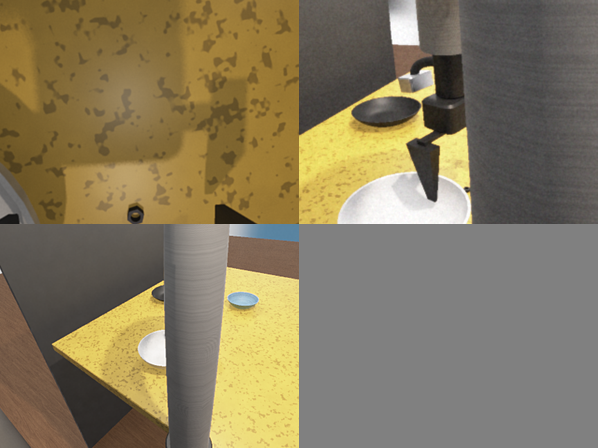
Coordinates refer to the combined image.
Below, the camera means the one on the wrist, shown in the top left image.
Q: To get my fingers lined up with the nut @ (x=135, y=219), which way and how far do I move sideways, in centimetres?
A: Right 1.0 cm.
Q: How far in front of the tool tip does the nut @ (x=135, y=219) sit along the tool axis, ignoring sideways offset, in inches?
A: 0.7 in.
